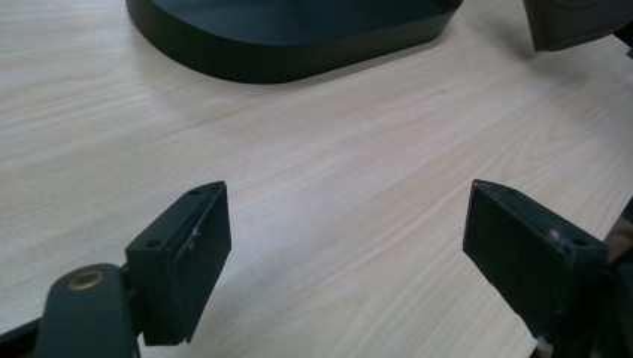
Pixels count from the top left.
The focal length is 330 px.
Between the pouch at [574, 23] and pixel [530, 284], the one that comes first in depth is pixel [530, 284].
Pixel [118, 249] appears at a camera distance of 132 mm.
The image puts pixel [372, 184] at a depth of 187 mm.
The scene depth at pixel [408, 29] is 249 mm.
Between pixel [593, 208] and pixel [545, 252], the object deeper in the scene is pixel [593, 208].
